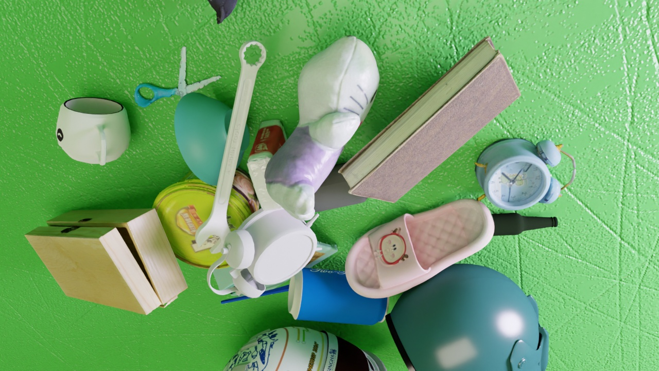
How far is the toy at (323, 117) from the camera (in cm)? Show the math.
Opposite edges: (360, 39), (278, 204)
Physical size: about 20.9 cm
Apparent size = sqrt((360 - 278)^2 + (204 - 39)^2) = 184 px
Focal length: about 470 px
Depth = focal length * physical size / apparent size = 470 * 20.9 / 184 = 53.4 cm
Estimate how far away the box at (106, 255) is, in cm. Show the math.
Opposite edges: (26, 234), (187, 287)
Physical size: about 24.4 cm
Apparent size = sqrt((187 - 26)^2 + (287 - 234)^2) = 169 px
Depth = focal length * physical size / apparent size = 470 * 24.4 / 169 = 67.9 cm
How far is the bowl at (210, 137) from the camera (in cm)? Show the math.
Opposite edges: (212, 98), (212, 185)
Physical size: about 11.0 cm
Apparent size = 185 - 98 = 87 px
Depth = focal length * physical size / apparent size = 470 * 11.0 / 87 = 59.4 cm
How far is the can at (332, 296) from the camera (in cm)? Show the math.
Opposite edges: (288, 294), (387, 301)
Physical size: about 15.5 cm
Apparent size = sqrt((387 - 288)^2 + (301 - 294)^2) = 99 px
Depth = focal length * physical size / apparent size = 470 * 15.5 / 99 = 73.6 cm
